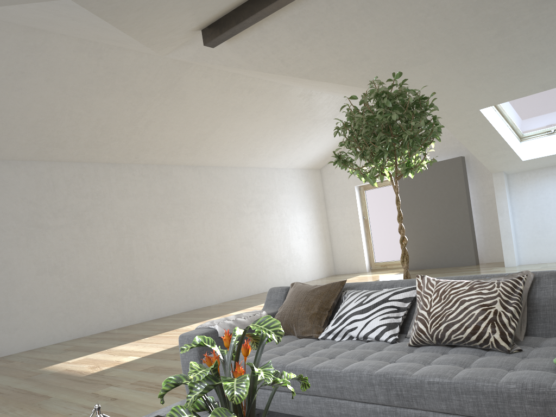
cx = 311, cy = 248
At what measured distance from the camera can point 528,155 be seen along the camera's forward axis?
26.6 ft

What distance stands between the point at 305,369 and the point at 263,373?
1.14 m

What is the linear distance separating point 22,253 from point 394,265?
7746 mm

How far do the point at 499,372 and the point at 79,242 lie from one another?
733 centimetres

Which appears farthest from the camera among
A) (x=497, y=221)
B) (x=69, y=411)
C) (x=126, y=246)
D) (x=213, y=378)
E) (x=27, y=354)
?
(x=497, y=221)

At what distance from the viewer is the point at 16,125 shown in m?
6.41

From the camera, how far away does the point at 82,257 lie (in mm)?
7668

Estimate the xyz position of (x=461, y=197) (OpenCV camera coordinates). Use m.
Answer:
(3.08, -1.05, 9.87)

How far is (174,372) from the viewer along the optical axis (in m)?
4.32

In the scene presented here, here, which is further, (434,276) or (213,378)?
(434,276)

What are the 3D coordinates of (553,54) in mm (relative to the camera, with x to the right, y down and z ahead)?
(2819, -2263, 5608)

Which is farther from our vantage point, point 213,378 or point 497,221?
point 497,221

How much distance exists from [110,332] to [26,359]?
5.07 feet

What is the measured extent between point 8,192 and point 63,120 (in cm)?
137

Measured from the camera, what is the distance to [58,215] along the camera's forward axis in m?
7.45

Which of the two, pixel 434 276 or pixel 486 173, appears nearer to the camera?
pixel 434 276

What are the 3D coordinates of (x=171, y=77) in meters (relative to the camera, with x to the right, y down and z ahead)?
(-1.99, -2.43, 6.86)

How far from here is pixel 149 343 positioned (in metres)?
6.02

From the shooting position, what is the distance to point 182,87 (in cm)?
716

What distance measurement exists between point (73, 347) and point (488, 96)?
661cm

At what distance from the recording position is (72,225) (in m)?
7.60

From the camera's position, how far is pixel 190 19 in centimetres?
498

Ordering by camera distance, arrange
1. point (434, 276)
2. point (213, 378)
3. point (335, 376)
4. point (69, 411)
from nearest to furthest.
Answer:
point (213, 378), point (335, 376), point (69, 411), point (434, 276)
